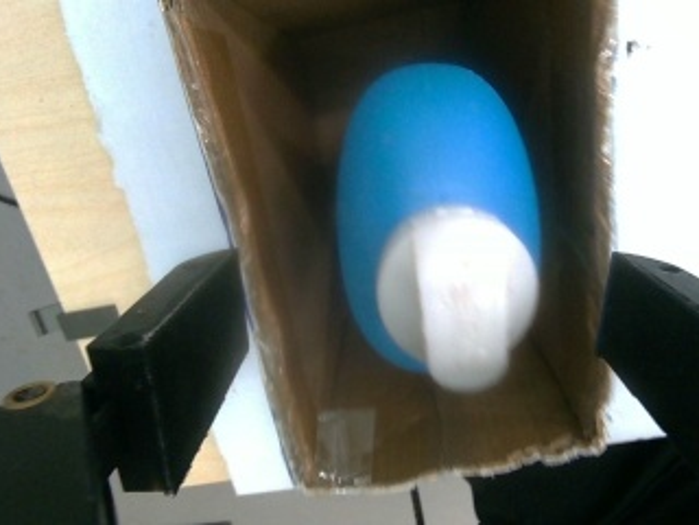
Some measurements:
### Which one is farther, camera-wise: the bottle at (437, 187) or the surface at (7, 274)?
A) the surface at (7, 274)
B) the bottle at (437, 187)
A)

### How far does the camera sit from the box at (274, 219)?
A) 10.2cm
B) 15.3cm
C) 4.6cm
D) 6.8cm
B)

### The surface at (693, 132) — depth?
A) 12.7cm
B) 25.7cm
B)

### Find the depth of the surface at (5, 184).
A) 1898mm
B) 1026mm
B)

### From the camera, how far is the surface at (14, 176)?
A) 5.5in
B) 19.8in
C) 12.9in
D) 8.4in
C)

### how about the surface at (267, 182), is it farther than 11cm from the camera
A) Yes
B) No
A)

